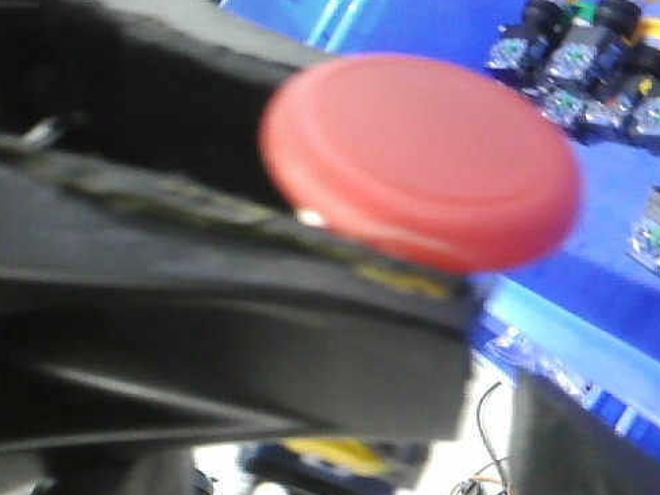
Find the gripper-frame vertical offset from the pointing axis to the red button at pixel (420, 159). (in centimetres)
Estimate: 5 centimeters up.

